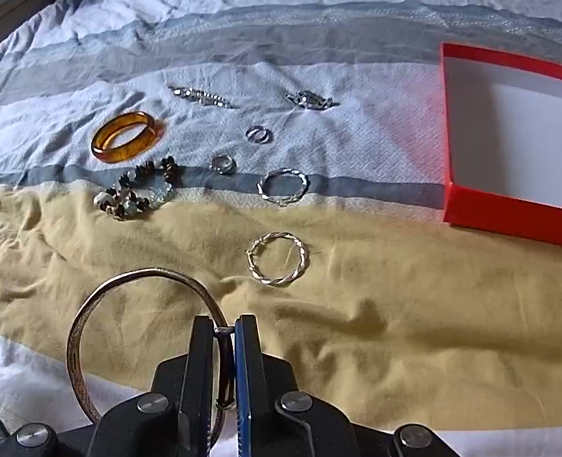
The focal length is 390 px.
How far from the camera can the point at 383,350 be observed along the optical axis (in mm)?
213

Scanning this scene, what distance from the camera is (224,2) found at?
2.128ft

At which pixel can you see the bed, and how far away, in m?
(403, 303), 0.226 m

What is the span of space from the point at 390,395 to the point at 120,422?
0.543 ft

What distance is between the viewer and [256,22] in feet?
1.783

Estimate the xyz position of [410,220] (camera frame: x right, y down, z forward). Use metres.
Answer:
(0.093, -0.005, 0.265)

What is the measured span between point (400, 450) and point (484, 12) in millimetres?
661

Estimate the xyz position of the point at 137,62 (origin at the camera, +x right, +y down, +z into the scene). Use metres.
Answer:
(-0.207, -0.251, 0.512)

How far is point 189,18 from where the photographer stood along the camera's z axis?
61.5 centimetres

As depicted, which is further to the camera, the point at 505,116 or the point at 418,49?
the point at 418,49

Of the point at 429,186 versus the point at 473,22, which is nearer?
the point at 429,186

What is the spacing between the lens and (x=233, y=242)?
0.275 meters

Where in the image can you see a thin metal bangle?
[84, 340]

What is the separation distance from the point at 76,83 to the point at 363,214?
19.72 inches

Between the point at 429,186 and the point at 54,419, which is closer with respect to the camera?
the point at 54,419

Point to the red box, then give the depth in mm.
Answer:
(553, 212), 207 mm

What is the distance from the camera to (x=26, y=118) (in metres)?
0.474

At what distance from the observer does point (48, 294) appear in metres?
0.259

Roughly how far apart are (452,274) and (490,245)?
41 mm

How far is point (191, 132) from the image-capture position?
0.365m
